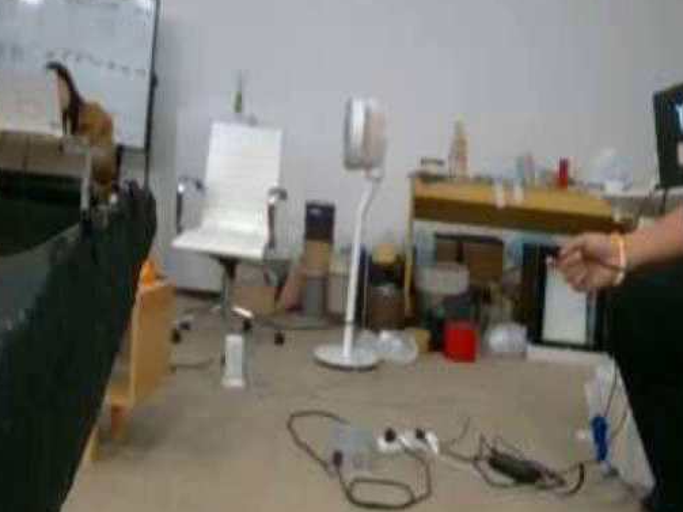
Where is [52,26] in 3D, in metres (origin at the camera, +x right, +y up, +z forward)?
(-2.205, 1.323, 5.085)

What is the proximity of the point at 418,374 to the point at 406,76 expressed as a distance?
7.331 feet

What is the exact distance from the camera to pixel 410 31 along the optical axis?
502.0 centimetres

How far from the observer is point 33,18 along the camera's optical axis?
5082 mm

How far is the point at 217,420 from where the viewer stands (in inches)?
98.30

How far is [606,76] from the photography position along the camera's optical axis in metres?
4.92

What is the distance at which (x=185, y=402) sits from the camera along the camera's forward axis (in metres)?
2.63

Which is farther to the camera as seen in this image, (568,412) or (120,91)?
(120,91)

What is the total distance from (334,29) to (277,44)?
1.481 ft

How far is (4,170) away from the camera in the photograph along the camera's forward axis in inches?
142.16

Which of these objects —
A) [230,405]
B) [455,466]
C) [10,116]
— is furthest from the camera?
[10,116]

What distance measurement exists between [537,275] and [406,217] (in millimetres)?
1132

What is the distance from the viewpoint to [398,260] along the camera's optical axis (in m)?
4.29

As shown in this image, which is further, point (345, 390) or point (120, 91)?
point (120, 91)

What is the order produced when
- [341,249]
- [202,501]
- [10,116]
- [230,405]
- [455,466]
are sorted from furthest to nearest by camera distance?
[341,249] → [10,116] → [230,405] → [455,466] → [202,501]

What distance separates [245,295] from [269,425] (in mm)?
1836

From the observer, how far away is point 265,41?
16.760 feet

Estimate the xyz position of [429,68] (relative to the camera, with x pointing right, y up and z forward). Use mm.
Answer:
(685, 1089, 5022)

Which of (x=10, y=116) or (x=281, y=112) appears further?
(x=281, y=112)

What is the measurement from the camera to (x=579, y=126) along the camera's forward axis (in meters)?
4.95

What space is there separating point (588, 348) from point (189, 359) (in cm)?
240.3

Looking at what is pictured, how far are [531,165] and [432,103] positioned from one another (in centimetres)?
101.4

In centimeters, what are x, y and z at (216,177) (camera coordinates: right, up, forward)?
(-72.8, 35.3, 391.3)
